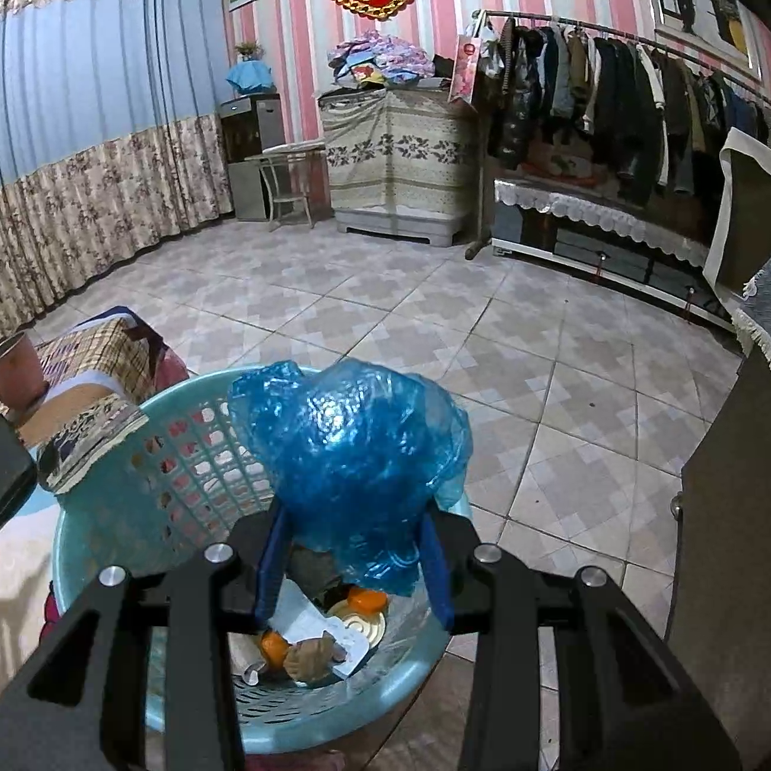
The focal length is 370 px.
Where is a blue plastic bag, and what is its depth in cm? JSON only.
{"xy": [354, 443], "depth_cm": 9.5}
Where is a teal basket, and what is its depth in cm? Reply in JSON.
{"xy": [179, 480], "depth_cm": 27.7}
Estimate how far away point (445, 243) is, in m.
1.797
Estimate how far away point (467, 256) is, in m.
1.680
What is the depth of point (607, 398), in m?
0.896
